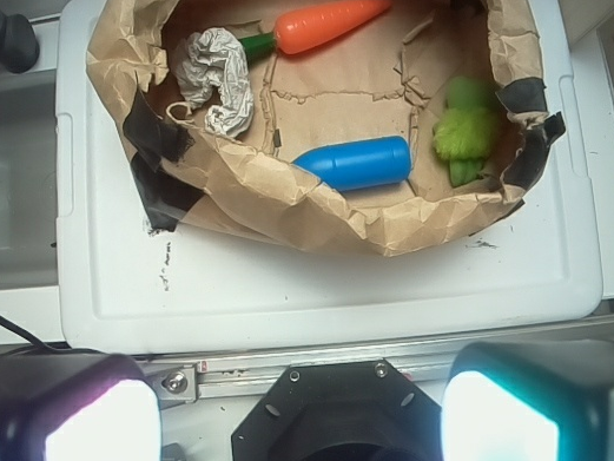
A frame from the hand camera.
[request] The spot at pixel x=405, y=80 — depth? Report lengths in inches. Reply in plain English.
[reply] From the lens, the spot at pixel x=405, y=80 is about 12.2 inches away.
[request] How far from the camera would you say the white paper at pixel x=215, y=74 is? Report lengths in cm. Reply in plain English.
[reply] From the viewpoint of this photo, the white paper at pixel x=215, y=74 is 27.7 centimeters away.
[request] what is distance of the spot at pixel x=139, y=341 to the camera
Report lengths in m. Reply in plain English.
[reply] Along the camera's viewing axis, the spot at pixel x=139, y=341 is 0.285 meters out.
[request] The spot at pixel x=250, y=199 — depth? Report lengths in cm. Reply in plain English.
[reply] The spot at pixel x=250, y=199 is at a depth of 19.4 centimeters.
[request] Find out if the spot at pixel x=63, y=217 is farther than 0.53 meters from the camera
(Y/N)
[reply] N.
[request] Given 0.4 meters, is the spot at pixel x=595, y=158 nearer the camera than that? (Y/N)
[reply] Y.
